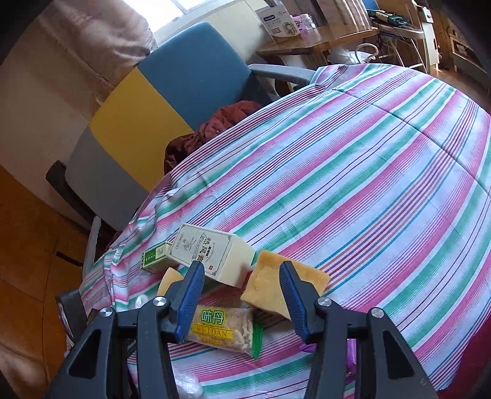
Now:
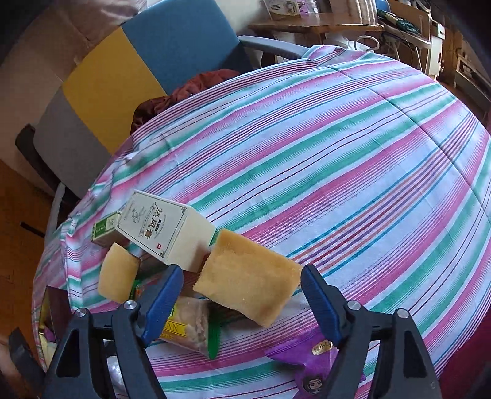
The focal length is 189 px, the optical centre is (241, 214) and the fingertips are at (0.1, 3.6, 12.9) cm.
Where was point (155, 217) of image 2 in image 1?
[205, 245]
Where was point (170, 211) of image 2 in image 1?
[218, 239]
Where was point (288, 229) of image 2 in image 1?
[314, 245]
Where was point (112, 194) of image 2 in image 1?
[157, 227]
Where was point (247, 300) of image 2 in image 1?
[284, 303]
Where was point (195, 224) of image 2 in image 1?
[239, 248]
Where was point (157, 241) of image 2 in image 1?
[208, 263]
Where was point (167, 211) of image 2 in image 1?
[215, 239]
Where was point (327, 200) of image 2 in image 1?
[344, 218]
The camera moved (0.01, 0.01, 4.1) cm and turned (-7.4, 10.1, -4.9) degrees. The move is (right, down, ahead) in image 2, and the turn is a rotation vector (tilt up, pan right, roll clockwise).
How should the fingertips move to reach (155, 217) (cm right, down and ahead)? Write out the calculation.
Match in image 1: (205, 245)
Lens distortion: too large to triangulate
Estimated depth: about 15.9 cm
Right of the camera: about -7.8 cm
Down from the camera: about 0.3 cm
From the fingertips = (right, down, depth) - fingertips = (-7.8, 0.3, 15.9) - (0.1, 3.6, 12.9) = (-7.9, -3.3, 3.0) cm
Would closing now pinch that exact spot? no
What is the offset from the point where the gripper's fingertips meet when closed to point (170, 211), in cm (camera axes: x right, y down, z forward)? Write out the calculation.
Match in image 1: (218, 239)
Lens distortion: too large to triangulate
Estimated depth: about 15.5 cm
Right of the camera: about -6.1 cm
Down from the camera: about -0.2 cm
From the fingertips = (right, down, depth) - fingertips = (-6.1, -0.2, 15.5) - (0.1, 3.6, 12.9) = (-6.2, -3.8, 2.6) cm
Would closing now pinch that exact spot? no
